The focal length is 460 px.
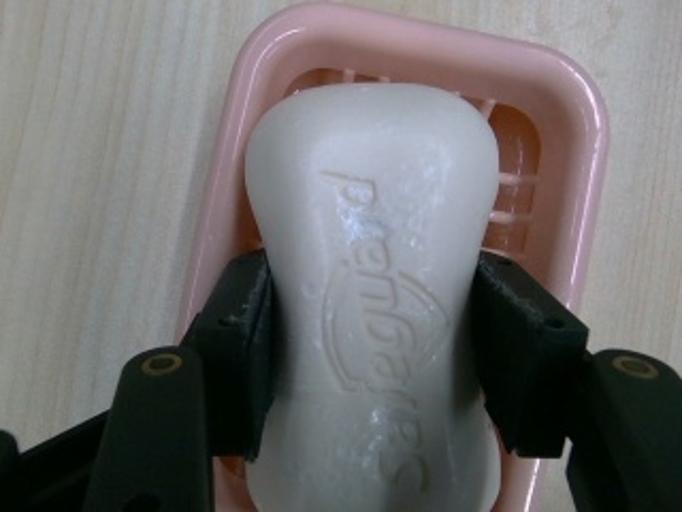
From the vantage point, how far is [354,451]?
2.80 inches

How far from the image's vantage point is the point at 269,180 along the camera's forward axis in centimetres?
7.8

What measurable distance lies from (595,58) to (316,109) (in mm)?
103

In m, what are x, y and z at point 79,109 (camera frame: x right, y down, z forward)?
(-0.076, -0.042, 0.132)

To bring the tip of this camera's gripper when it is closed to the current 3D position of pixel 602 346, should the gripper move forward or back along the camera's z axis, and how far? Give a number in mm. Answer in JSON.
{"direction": "forward", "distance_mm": 21}

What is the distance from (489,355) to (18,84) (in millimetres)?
146

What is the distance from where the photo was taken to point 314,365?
0.07 meters

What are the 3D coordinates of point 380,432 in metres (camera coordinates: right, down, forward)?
(0.006, 0.027, 0.071)

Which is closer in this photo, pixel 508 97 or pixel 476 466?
pixel 476 466

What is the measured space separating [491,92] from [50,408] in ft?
0.49

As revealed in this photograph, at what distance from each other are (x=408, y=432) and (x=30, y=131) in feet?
0.44

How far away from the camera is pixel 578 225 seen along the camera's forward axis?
0.11 m

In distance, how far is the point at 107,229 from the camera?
0.432 ft

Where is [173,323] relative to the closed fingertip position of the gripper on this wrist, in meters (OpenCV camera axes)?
(-0.055, 0.012, 0.018)

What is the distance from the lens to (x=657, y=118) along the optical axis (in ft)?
0.45

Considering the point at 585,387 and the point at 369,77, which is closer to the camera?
the point at 585,387

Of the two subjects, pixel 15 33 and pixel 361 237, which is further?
pixel 15 33

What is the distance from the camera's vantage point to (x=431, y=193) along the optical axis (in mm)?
73

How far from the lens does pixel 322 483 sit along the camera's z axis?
72 millimetres

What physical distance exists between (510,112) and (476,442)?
0.277 ft

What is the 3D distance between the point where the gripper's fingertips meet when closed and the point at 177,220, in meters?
0.06

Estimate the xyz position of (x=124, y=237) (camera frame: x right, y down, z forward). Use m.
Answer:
(-0.062, -0.005, 0.132)

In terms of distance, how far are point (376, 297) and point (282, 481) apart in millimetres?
34

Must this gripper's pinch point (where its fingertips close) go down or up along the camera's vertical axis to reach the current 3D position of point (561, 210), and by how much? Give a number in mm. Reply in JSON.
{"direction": "up", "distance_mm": 18}

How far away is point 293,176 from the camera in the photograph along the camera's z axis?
0.244ft
